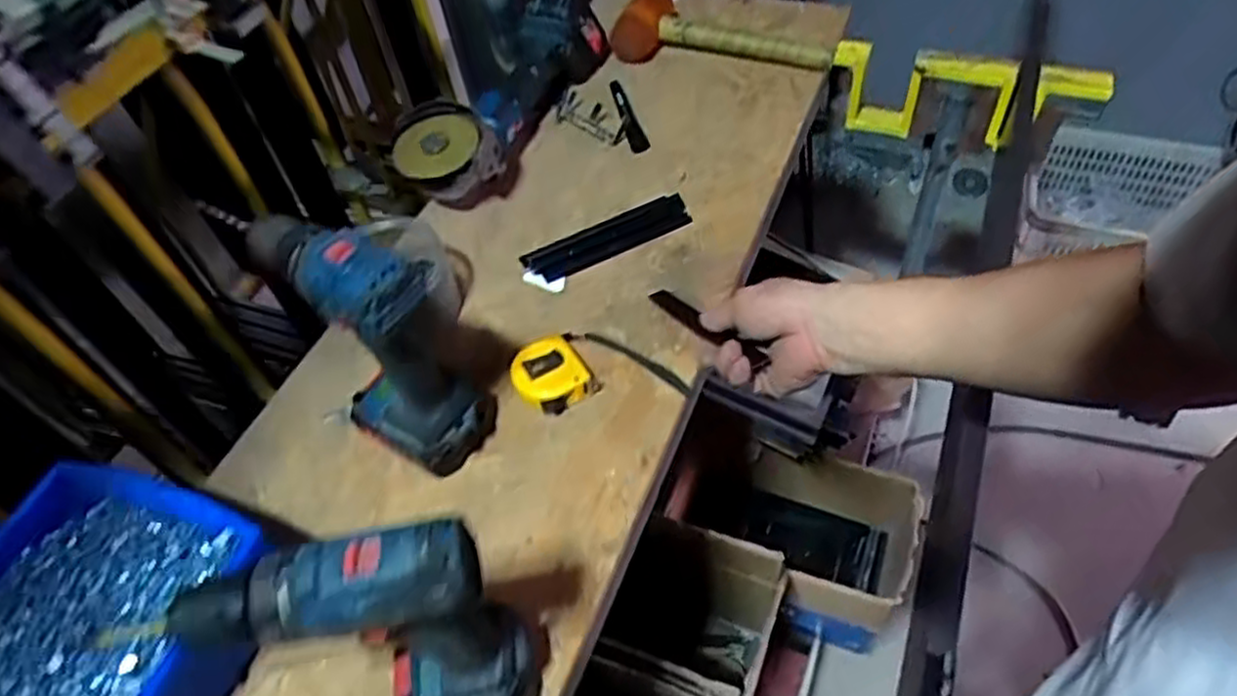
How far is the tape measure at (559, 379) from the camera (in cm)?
68.3
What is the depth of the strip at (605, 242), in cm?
79.6
